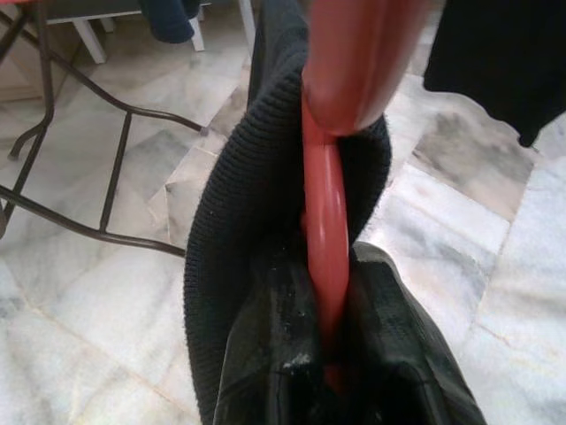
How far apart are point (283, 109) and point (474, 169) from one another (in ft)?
3.50

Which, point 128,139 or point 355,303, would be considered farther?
point 128,139

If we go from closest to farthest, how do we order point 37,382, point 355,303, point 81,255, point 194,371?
1. point 355,303
2. point 194,371
3. point 37,382
4. point 81,255

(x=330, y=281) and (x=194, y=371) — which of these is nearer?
(x=330, y=281)

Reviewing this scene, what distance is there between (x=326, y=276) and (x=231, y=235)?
0.100ft

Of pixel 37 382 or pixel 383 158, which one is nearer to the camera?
pixel 383 158

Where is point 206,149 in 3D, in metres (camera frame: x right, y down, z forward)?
(-0.254, -0.190, 1.108)

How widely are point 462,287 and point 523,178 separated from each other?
0.39 metres

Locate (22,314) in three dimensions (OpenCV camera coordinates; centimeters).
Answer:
(-62.2, 24.2, 83.1)

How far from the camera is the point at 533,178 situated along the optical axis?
967 millimetres

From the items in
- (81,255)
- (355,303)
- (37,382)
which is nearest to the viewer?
(355,303)

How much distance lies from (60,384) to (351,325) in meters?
0.90

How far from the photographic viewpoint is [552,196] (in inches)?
36.68

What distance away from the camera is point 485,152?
1.03 m

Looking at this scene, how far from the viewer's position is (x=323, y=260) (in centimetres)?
6.7

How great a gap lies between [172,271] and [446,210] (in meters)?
0.70

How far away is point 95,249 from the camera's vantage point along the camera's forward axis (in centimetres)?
91.6

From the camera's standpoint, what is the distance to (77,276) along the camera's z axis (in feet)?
2.87

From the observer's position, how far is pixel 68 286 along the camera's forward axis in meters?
0.86

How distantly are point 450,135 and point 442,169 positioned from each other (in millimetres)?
149

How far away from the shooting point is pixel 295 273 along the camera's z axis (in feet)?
0.22

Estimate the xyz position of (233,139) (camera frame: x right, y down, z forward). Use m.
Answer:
(-0.012, -0.016, 0.078)

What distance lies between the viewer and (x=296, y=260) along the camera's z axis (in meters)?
0.07
